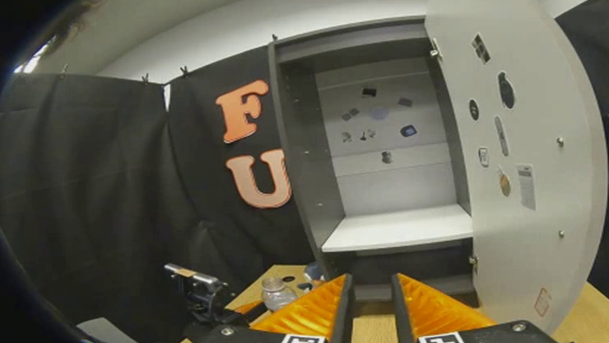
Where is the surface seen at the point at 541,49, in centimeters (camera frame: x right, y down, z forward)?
(16.9, -11.1, 11.6)

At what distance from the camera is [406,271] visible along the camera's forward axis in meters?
0.77

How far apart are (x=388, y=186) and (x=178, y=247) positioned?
109.0cm

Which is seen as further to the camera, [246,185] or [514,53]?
[246,185]

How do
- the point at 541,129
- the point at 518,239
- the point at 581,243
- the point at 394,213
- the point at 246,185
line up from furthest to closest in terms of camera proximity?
1. the point at 246,185
2. the point at 394,213
3. the point at 518,239
4. the point at 541,129
5. the point at 581,243

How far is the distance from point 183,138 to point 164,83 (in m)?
0.45

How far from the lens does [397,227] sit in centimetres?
70.7

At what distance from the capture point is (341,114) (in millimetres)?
891

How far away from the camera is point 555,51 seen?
0.320 feet

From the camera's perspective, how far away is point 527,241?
205 millimetres

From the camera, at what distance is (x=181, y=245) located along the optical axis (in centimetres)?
121.4

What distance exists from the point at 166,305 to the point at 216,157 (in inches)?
39.48

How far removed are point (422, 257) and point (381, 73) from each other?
77.2 centimetres

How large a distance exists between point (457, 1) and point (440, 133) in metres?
0.61

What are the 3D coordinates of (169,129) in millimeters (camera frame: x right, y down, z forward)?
(-757, -252, 1286)

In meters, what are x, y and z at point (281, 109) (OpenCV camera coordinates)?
(-0.056, -0.159, 0.583)

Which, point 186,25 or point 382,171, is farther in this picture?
point 186,25

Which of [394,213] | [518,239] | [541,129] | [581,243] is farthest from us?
[394,213]

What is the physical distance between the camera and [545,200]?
6.31 inches

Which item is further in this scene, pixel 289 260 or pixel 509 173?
pixel 289 260

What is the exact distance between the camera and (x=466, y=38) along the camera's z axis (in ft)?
0.90

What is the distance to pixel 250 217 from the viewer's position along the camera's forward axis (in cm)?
129.6

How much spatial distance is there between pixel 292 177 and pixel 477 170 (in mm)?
396
